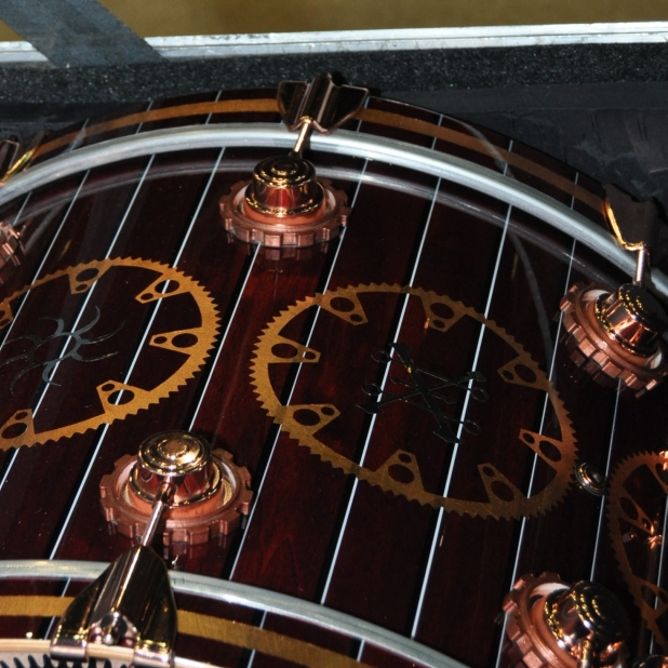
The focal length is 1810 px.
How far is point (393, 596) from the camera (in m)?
0.779
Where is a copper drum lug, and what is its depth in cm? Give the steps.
Location: (192, 484)
Opposite edges: (101, 488), (252, 493)
Apparent size = sqrt((252 - 101)**2 + (493 - 488)**2) = 151 px
Real size ~ 6.6 cm
Depth = focal length * real size / apparent size = 1810 * 6.6 / 151 = 79.1 cm
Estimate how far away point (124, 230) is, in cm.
96.2
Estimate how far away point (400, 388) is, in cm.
85.3
